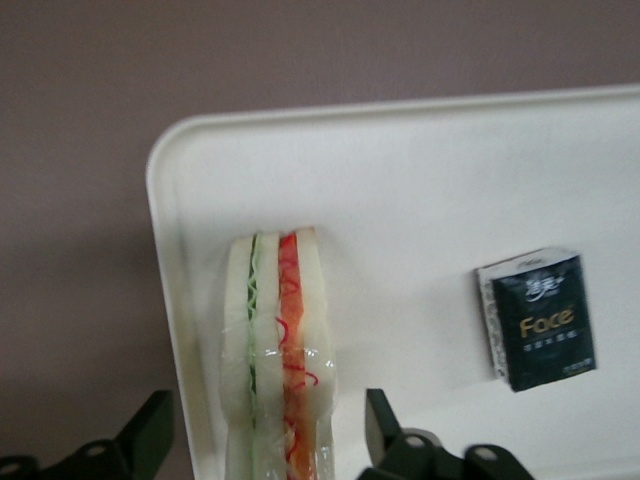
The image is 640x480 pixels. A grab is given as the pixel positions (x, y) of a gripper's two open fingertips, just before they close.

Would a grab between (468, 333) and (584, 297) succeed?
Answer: Yes

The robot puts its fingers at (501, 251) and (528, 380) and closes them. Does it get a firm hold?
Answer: Yes

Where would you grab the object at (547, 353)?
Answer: [[458, 316], [593, 299]]

